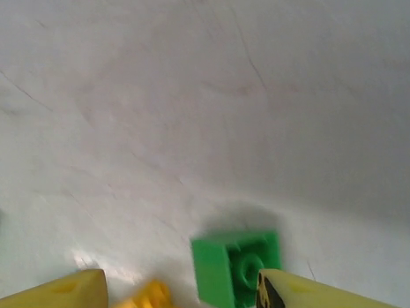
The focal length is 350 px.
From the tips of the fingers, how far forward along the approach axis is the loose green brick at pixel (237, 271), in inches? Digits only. 1.9
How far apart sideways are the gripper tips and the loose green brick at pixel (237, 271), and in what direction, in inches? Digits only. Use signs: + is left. -1.0
